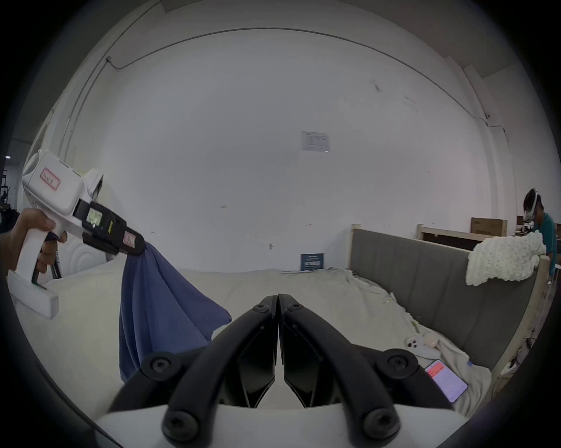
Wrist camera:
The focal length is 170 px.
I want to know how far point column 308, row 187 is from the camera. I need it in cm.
It's 118.4 cm away.
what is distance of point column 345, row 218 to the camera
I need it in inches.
Around 48.1 in.
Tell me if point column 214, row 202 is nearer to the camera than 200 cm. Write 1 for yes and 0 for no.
1
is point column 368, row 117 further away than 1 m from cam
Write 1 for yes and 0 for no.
1
